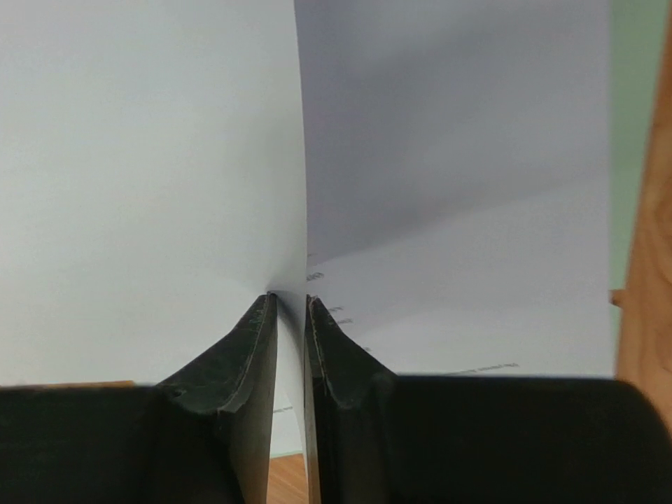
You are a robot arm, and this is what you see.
The depth offset of the point at (276,402) relative to the point at (456,232) is 8.1 centimetres.
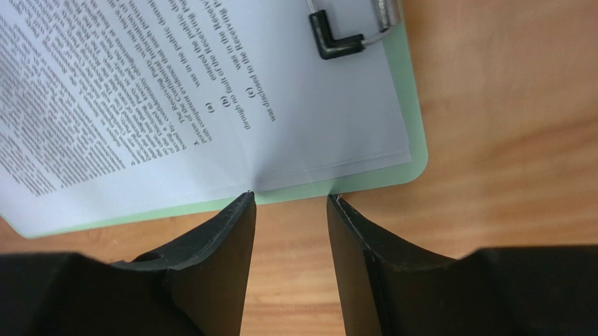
The depth offset of the point at (202,218) relative to the point at (302,129) is 4.9 centimetres.
